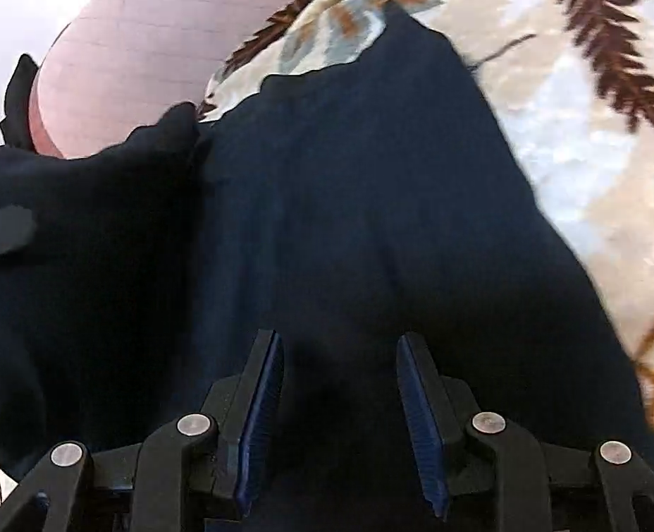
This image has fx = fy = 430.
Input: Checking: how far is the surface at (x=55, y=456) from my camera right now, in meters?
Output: 0.067m
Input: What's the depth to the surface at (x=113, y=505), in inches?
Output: 2.6in
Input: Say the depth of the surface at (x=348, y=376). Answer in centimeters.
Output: 13.8cm
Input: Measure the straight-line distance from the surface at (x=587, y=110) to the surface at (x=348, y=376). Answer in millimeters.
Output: 143mm
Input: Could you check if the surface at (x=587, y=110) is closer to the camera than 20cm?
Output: yes
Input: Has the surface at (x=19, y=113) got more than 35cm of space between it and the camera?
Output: yes
